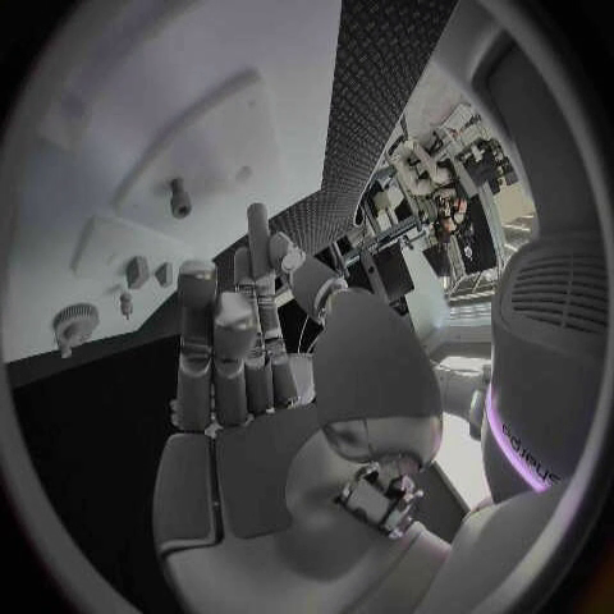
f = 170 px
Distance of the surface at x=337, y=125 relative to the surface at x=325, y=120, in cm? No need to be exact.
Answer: 2 centimetres
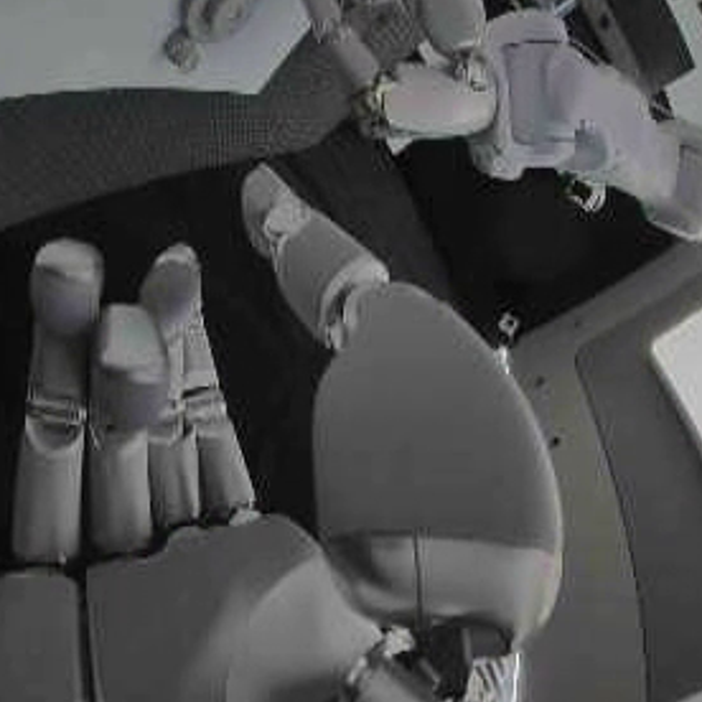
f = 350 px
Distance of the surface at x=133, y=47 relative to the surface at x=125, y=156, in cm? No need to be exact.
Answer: 12 centimetres
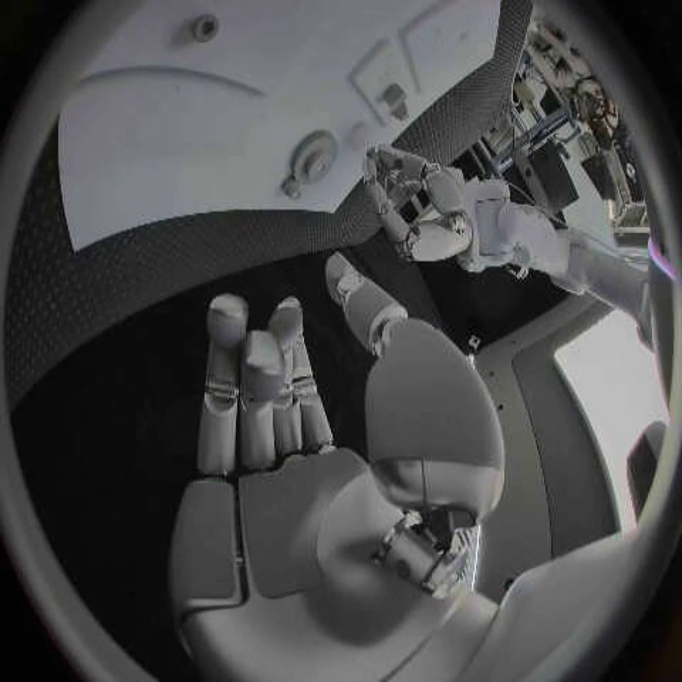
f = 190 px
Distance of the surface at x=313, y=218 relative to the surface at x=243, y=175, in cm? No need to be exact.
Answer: 20 centimetres
